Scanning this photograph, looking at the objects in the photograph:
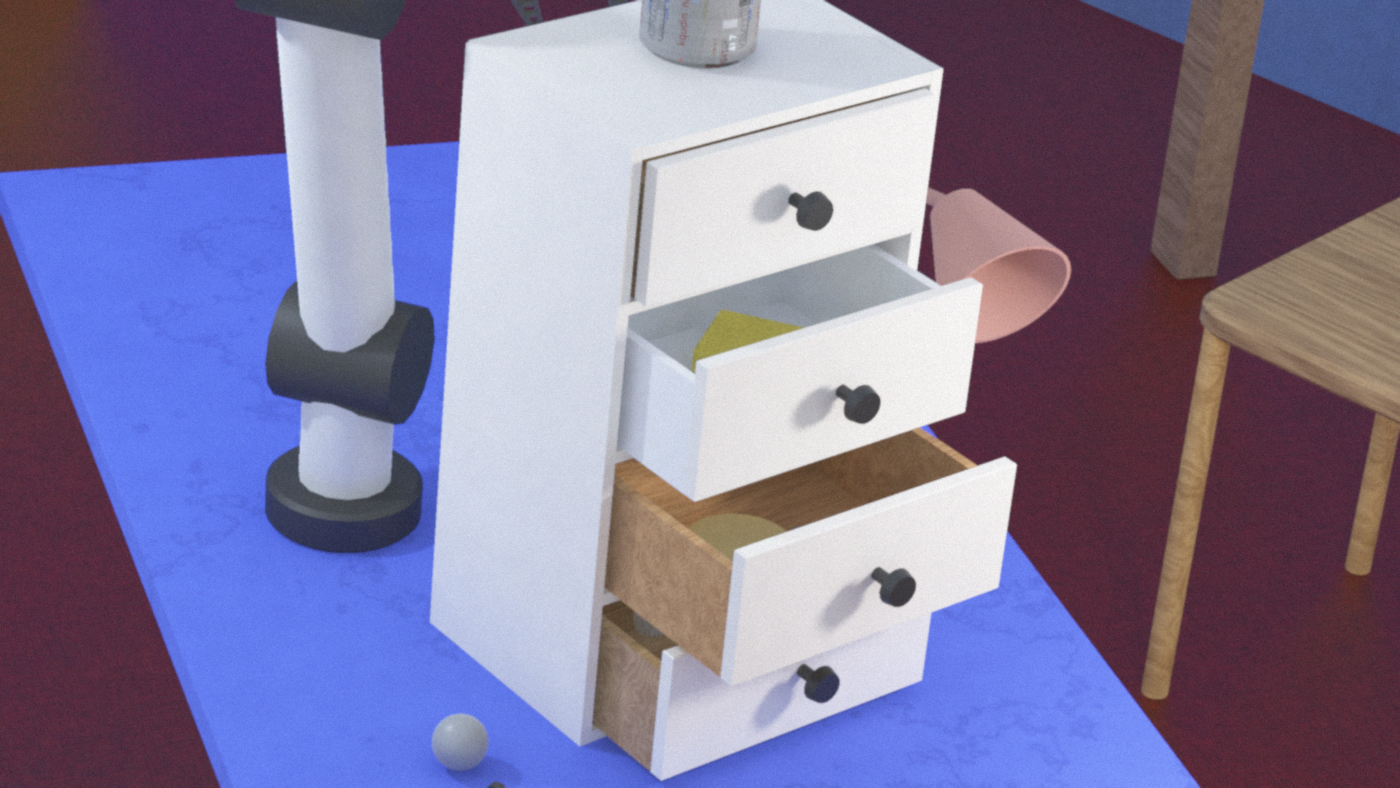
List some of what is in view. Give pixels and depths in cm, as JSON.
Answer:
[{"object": "ball", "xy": [460, 742], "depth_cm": 260.4}]

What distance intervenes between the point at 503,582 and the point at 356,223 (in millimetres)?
281

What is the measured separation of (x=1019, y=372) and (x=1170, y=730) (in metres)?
0.749

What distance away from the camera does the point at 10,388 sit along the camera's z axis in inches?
167.65

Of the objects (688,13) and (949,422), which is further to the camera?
(949,422)

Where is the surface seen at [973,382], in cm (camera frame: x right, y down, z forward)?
(32.6, -1.4, 447.0)

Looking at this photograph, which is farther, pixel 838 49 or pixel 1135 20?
pixel 1135 20

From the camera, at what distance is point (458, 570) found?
8.988 ft

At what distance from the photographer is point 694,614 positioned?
2541 millimetres

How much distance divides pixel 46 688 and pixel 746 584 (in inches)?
56.90

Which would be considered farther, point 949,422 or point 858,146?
point 949,422

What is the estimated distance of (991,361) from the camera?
4520 millimetres

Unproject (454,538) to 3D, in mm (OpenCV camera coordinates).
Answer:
(-179, 105, 2733)

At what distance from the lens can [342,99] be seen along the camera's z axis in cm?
263.7

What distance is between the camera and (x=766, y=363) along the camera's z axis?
2489mm

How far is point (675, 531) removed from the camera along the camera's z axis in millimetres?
2534

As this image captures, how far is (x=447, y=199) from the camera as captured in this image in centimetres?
340.0

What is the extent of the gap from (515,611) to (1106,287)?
214.5 cm
